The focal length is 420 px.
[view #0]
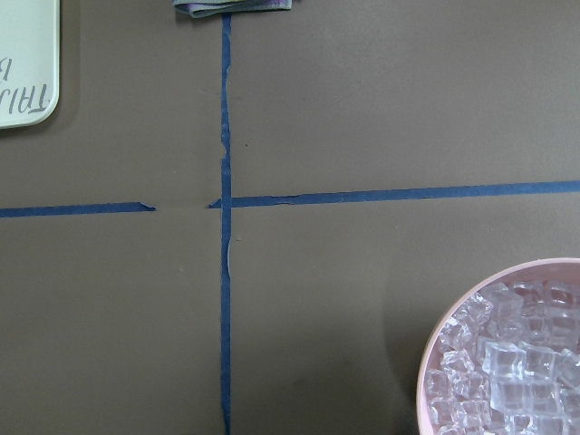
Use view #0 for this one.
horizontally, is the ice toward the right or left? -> right
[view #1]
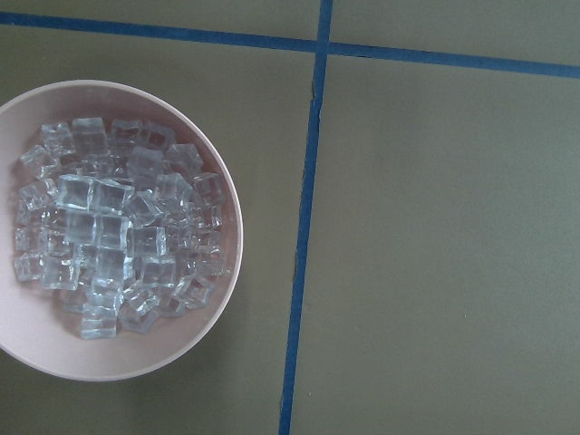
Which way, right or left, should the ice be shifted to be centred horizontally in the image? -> right
